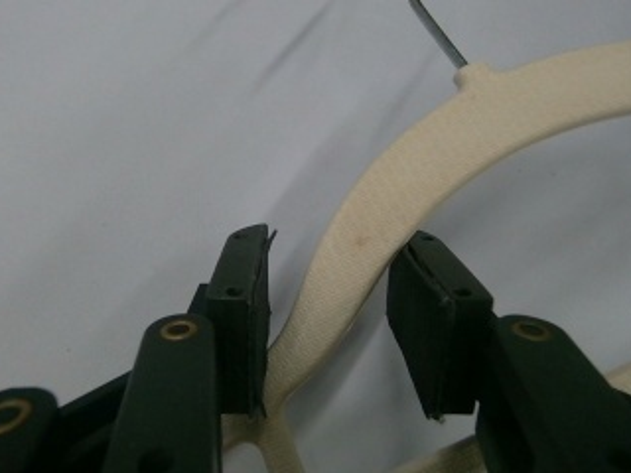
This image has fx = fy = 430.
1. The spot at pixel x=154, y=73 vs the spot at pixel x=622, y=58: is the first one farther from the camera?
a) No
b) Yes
b
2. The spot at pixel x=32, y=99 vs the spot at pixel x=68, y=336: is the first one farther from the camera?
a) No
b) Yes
b
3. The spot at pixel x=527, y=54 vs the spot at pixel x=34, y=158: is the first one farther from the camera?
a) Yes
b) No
a
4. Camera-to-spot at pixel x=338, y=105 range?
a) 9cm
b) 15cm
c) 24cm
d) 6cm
b
